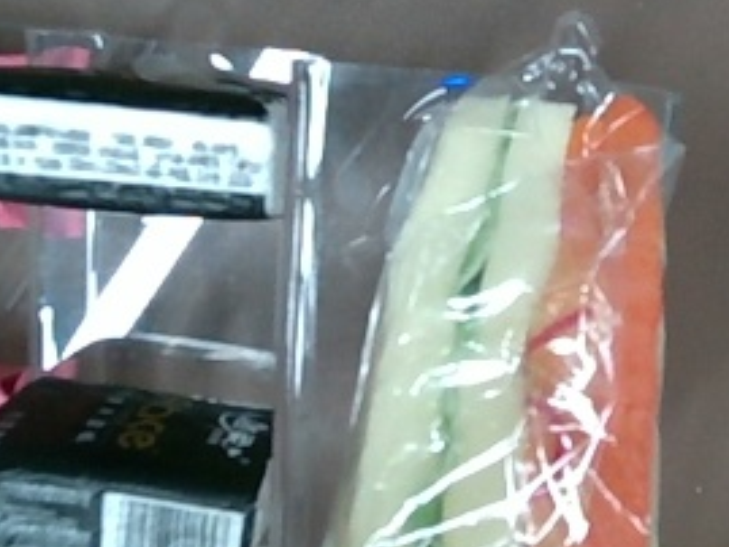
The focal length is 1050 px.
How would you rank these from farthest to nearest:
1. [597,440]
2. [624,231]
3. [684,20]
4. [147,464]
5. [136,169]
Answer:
[684,20]
[147,464]
[136,169]
[624,231]
[597,440]

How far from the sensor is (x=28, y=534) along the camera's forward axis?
0.249 meters

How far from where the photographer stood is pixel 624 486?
0.528ft

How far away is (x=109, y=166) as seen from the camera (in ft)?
0.753

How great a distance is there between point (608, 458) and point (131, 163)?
0.401 ft

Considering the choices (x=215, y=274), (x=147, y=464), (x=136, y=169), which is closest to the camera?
(x=136, y=169)

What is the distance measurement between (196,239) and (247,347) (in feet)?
0.139

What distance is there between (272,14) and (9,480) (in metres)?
0.184

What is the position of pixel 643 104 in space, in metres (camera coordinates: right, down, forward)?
(0.055, -0.033, 0.201)

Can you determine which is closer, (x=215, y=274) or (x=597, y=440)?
(x=597, y=440)

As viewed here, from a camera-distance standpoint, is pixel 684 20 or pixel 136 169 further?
pixel 684 20

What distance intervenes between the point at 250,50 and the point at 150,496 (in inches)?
6.91

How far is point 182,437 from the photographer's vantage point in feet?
0.866

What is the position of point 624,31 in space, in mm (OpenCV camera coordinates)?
(88, -82, 347)

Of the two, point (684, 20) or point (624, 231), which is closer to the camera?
point (624, 231)

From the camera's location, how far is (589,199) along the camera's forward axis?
0.607 feet

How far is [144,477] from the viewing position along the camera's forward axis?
246 millimetres

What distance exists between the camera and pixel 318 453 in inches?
9.16

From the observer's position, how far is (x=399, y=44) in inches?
14.08

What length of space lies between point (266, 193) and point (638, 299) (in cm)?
8.7

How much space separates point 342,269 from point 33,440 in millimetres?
90

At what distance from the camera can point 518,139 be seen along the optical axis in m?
0.191

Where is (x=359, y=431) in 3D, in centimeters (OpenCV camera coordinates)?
(-0.1, 2.6, 16.9)
